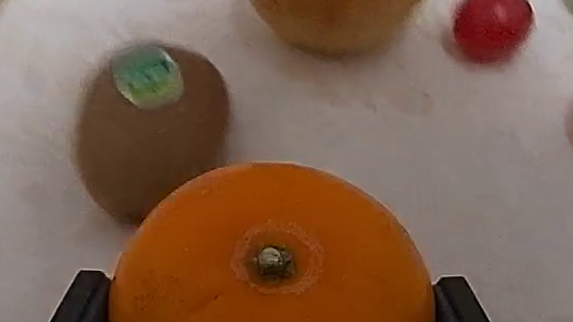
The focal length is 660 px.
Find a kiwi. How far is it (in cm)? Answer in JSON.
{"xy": [157, 109], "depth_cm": 18.8}
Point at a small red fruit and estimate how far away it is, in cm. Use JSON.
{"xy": [493, 17], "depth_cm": 23.3}
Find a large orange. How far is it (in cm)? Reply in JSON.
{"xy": [268, 296], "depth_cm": 9.1}
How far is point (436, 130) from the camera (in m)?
0.224
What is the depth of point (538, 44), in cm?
25.3
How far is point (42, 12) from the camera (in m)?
0.276
